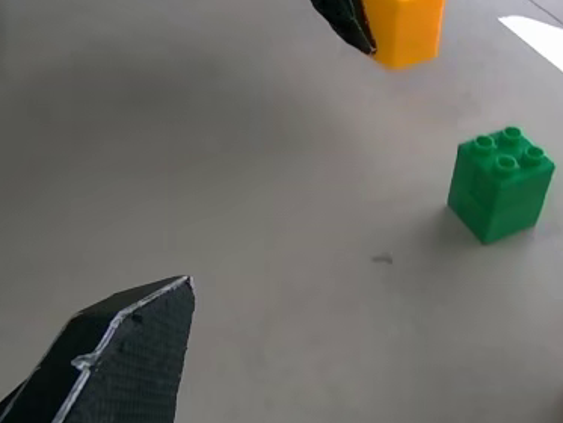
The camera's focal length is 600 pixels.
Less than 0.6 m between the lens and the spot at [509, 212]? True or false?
True
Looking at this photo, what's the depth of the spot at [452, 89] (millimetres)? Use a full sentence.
Measured from the camera, the spot at [452, 89] is 345 mm away.
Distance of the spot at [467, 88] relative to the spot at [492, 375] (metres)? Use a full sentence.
The real-world distance between the spot at [492, 375] and the spot at [467, 88] is approximately 0.192 m.
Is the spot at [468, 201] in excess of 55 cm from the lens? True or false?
False
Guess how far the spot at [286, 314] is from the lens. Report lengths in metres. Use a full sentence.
From the viewpoint of this photo, the spot at [286, 314] is 0.237 m away.
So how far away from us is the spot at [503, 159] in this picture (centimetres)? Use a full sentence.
The camera sees the spot at [503, 159] at a depth of 24.0 cm.
